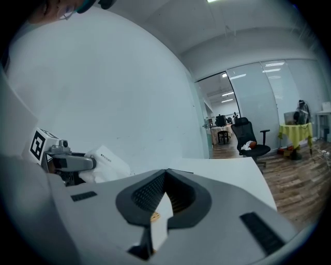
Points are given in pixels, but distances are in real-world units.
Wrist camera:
Please give distance of the spot at (159,105) from the spot at (201,141). Reply in plain English.
Answer:
Straight-line distance, the spot at (159,105) to the spot at (201,141): 1.06 m.
Please give distance of the spot at (217,110) from the spot at (214,90). Reply in plain English.
Answer:
Straight-line distance, the spot at (217,110) to the spot at (214,90): 0.94 m.
Please give distance of the spot at (173,64) from the spot at (134,166). Reply in plain English.
Answer:
Straight-line distance, the spot at (173,64) to the spot at (134,166): 1.45 m.
